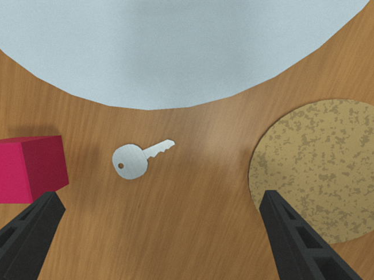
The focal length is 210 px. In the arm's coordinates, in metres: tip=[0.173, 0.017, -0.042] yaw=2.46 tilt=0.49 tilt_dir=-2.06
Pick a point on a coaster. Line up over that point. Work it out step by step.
Coaster: at (324, 166)
Spot straight below the gripper: (174, 169)
Error right in the picture: about 0.089 m
Error up in the picture: about 0.005 m
Picture right, in the arm's axes = (cos(yaw), sin(yaw)) = (cos(2.46), sin(2.46)) = (-0.777, 0.630)
Picture up, in the arm's axes = (-sin(yaw), cos(yaw)) = (-0.630, -0.777)
Move = error right * picture right + error up * picture up = 0.089 * (-0.777, 0.630) + 0.005 * (-0.630, -0.777) = (-0.072, 0.052) m
Target = tip + move = (0.173, 0.017) + (-0.072, 0.052) = (0.101, 0.069) m
Length of the move = sqrt((-0.072)^2 + 0.052^2) = 0.089 m
Lined up to begin with (within 0.02 m)? 0.089 >= 0.02, so no
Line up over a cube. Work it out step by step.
Cube: at (18, 168)
Spot straight below the gripper: (174, 169)
Error right in the picture: about -0.080 m
Error up in the picture: about 0.008 m
Picture right, in the arm's axes = (cos(yaw), sin(yaw)) = (cos(2.46), sin(2.46)) = (-0.777, 0.630)
Picture up, in the arm's axes = (-sin(yaw), cos(yaw)) = (-0.630, -0.777)
Move = error right * picture right + error up * picture up = -0.080 * (-0.777, 0.630) + 0.008 * (-0.630, -0.777) = (0.057, -0.057) m
Target = tip + move = (0.173, 0.017) + (0.057, -0.057) = (0.230, -0.040) m
Length of the move = sqrt(0.057^2 + (-0.057)^2) = 0.081 m
Lined up to begin with (within 0.02 m)? 0.081 >= 0.02, so no
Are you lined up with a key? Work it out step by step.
Key: at (136, 158)
Spot straight below the gripper: (174, 169)
Error right in the picture: about -0.024 m
Error up in the picture: about 0.007 m
Picture right, in the arm's axes = (cos(yaw), sin(yaw)) = (cos(2.46), sin(2.46)) = (-0.777, 0.630)
Picture up, in the arm's axes = (-sin(yaw), cos(yaw)) = (-0.630, -0.777)
Move = error right * picture right + error up * picture up = -0.024 * (-0.777, 0.630) + 0.007 * (-0.630, -0.777) = (0.014, -0.021) m
Target = tip + move = (0.173, 0.017) + (0.014, -0.021) = (0.187, -0.004) m
Length of the move = sqrt(0.014^2 + (-0.021)^2) = 0.025 m
Lined up (within 0.02 m)? 0.025 >= 0.02, so no
